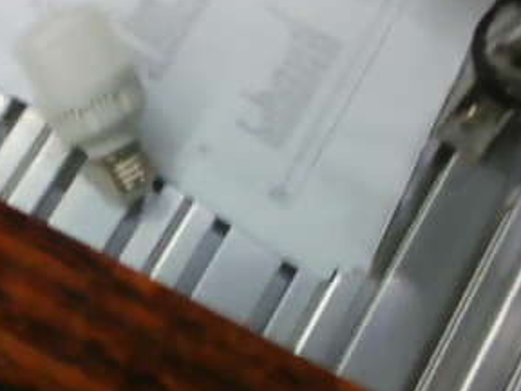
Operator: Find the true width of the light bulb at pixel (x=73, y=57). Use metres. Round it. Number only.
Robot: 0.05
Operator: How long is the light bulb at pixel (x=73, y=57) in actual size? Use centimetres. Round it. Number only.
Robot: 10
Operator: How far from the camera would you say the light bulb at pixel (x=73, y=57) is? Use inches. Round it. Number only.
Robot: 15
